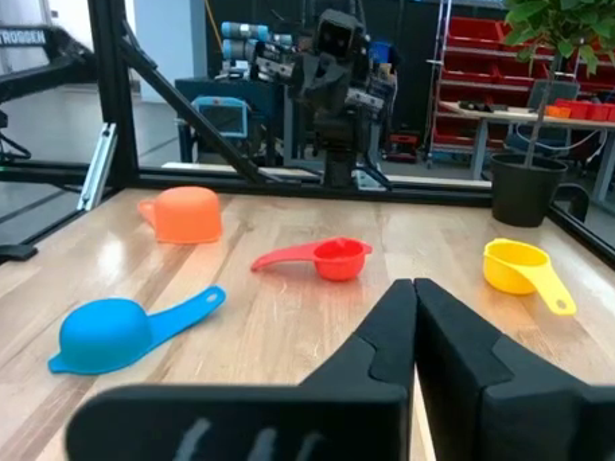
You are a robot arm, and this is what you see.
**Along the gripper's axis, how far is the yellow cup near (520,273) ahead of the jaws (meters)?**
Around 0.308m forward.

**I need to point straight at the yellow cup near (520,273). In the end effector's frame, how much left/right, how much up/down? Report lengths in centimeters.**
Move the gripper 14.6cm to the right and 15.2cm down.

